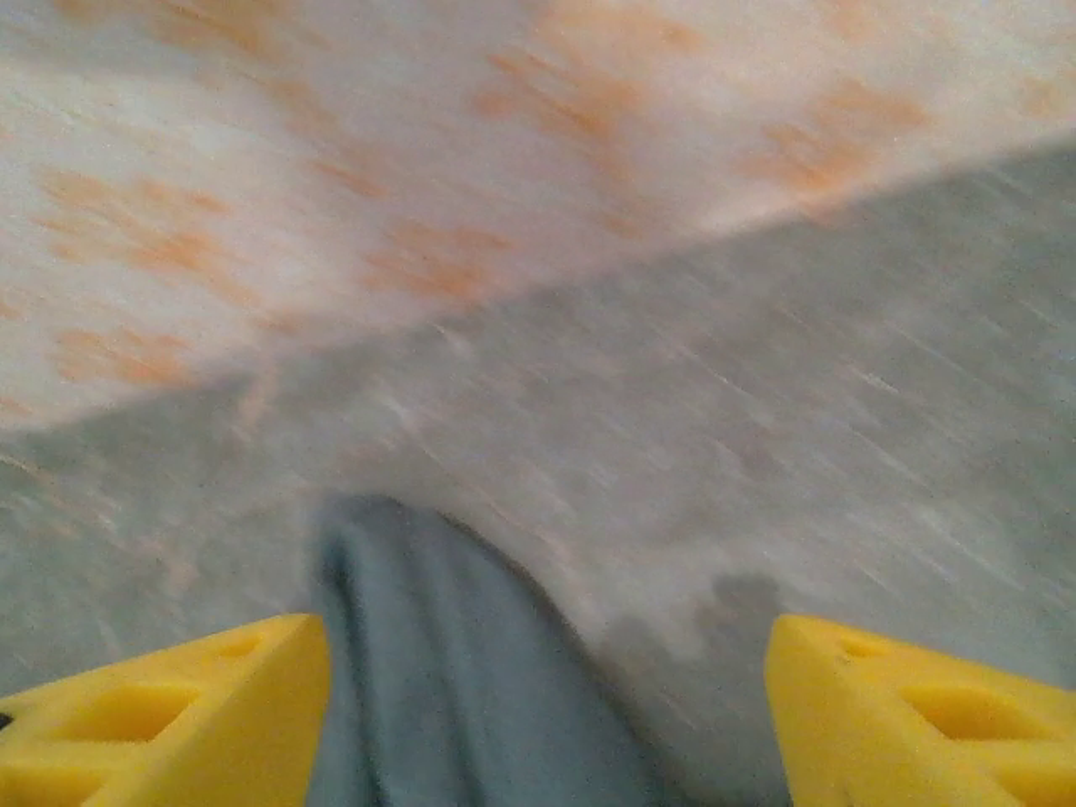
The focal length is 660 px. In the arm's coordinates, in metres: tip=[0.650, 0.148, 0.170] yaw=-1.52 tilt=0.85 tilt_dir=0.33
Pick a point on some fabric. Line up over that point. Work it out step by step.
Fabric: pixel (468, 701)
Going straight down, the gripper lands at: (668, 642)
Gap right in the image ≈ -0.068 m
Gap up in the image ≈ -0.020 m
Image right, in the arm's axes = (cos(yaw), sin(yaw)) = (cos(-1.52), sin(-1.52)) = (0.051, -0.999)
Image up, in the arm's axes = (-sin(yaw), cos(yaw)) = (0.999, 0.051)
Move = gap right · image right + gap up · image up = -0.068 · (0.051, -0.999) + (-0.020) · (0.999, 0.051) = (-0.023, 0.067) m
New position = tip + move = (0.650, 0.148) + (-0.023, 0.067) = (0.627, 0.215) m
Length of the move = √((-0.023)² + 0.067²) = 0.071 m
Already lined up (within 0.02 m)? 0.071 ≥ 0.02, so no
